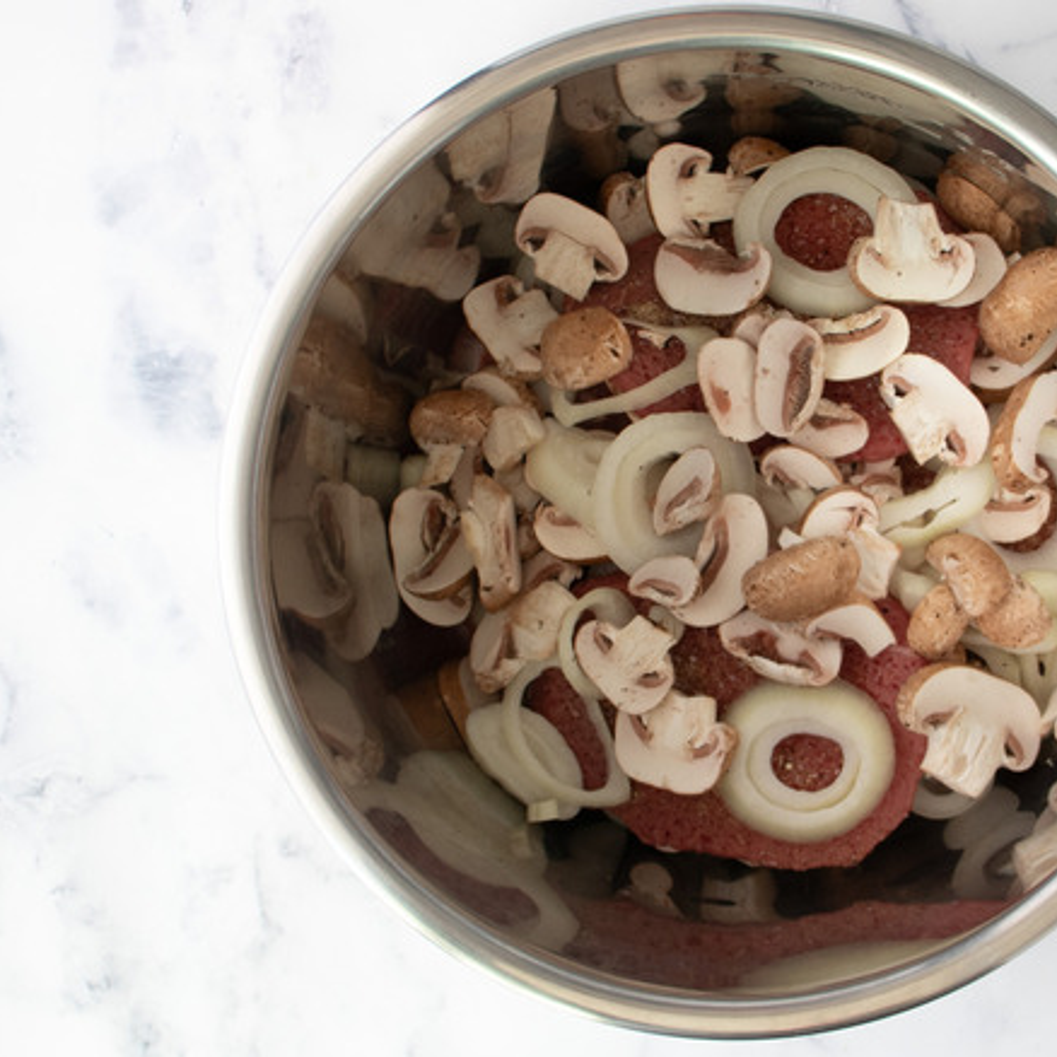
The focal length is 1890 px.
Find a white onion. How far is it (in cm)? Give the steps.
Position in the image: (821, 722)
Edges: (720, 780), (894, 739)
Span in pixels = √((894 - 720)² + (780 - 739)²) = 179 px
True span ≈ 5.1 cm
Distance = focal length × true span / span in pixels = 1890 × 5.1 / 179 = 53.8 cm
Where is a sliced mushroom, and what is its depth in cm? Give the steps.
Position in the image: (968, 725)
Edges: (903, 686), (1031, 761)
Span in pixels = √((1031 - 903)² + (761 - 686)²) = 148 px
True span ≈ 4.1 cm
Distance = focal length × true span / span in pixels = 1890 × 4.1 / 148 = 52.4 cm
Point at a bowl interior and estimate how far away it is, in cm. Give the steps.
Position in the image: (396, 679)
Edges: (577, 34), (809, 1026)
Span in pixels = √((809 - 577)² + (1026 - 34)²) = 1019 px
True span ≈ 26.5 cm
Distance = focal length × true span / span in pixels = 1890 × 26.5 / 1019 = 49.2 cm
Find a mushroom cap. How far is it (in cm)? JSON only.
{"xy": [1026, 305], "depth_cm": 51.0}
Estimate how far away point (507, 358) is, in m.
0.541
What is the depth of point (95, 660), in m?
0.567
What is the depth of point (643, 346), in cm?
53.5
